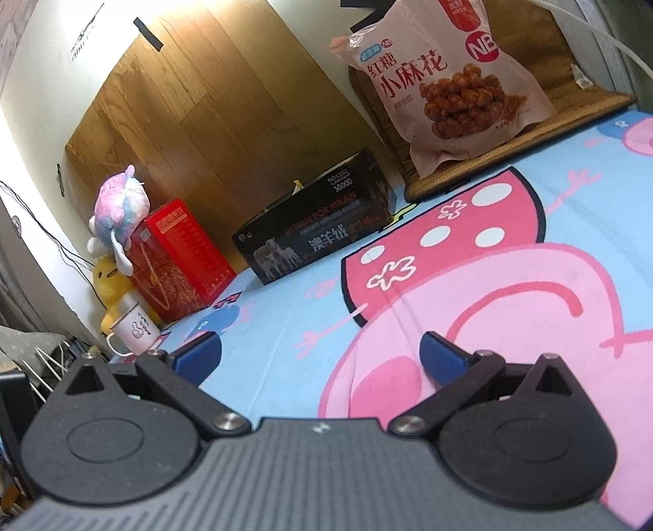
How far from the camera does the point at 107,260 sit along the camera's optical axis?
57.0cm

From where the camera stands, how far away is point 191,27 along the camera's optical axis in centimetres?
38.0

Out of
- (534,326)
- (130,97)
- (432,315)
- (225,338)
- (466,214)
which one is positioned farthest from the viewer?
(130,97)

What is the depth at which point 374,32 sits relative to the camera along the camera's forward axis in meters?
0.314

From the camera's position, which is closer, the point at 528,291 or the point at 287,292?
the point at 528,291

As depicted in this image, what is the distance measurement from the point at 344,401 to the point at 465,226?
0.162 m

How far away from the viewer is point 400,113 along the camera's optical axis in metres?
0.350

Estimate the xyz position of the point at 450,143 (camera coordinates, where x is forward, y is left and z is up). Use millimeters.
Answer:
(332, -162, 148)

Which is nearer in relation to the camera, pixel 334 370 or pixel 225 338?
pixel 334 370

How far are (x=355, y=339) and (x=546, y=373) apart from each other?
0.137 meters

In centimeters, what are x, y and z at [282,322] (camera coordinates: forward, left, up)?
(28.4, 3.6, -5.7)

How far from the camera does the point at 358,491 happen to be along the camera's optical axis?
0.038 metres

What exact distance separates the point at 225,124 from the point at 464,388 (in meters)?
0.515

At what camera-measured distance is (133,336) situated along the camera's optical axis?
0.517m

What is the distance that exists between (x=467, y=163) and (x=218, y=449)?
34.7 cm

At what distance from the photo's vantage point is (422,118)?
333mm

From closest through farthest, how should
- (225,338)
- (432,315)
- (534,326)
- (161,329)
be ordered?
(534,326)
(432,315)
(225,338)
(161,329)

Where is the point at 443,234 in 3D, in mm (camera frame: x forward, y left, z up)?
(235, -101, 23)

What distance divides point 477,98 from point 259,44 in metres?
0.329

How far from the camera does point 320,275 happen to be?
0.323m

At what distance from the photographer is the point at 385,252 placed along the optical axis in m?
0.274

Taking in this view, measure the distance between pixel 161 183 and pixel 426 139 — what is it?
1.680 feet

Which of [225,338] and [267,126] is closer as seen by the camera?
[225,338]
